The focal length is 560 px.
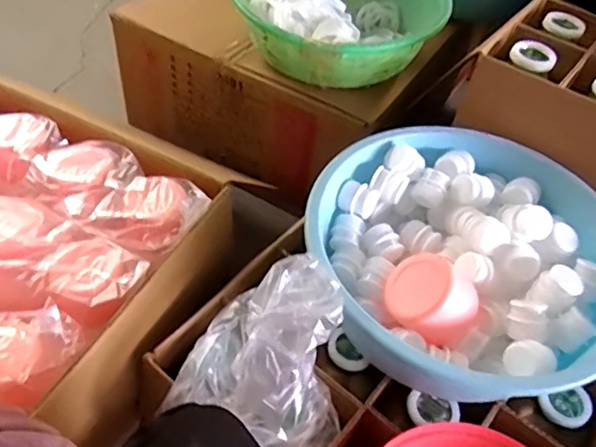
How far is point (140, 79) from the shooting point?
1.018 meters

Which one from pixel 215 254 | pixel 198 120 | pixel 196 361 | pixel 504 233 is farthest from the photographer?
pixel 198 120

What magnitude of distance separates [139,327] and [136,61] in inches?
21.53

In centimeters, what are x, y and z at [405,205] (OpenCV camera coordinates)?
(14.2, -2.4, 74.9)

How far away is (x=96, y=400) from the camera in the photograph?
59.0cm

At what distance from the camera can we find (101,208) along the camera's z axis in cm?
70.1

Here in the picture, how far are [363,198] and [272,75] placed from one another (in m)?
0.331

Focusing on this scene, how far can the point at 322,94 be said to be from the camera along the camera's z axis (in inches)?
35.72

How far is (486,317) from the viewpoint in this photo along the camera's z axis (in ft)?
2.036

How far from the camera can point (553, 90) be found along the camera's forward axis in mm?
753

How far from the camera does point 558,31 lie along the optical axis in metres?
0.835

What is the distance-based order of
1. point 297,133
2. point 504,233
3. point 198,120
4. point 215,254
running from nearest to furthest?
point 504,233 → point 215,254 → point 297,133 → point 198,120

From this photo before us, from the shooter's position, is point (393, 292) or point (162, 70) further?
point (162, 70)

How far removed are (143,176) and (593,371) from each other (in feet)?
1.867

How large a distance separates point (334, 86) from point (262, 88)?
120 millimetres

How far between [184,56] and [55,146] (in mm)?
297

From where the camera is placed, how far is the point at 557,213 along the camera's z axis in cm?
71.6

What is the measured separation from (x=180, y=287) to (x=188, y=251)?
0.050m

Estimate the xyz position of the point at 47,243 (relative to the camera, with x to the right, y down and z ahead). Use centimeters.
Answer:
(-29.7, 2.4, 65.2)

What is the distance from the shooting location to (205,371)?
569 millimetres

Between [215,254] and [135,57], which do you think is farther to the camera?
[135,57]

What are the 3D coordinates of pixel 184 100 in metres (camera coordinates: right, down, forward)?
(-0.211, -0.227, 1.027)

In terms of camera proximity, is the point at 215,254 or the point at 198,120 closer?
the point at 215,254
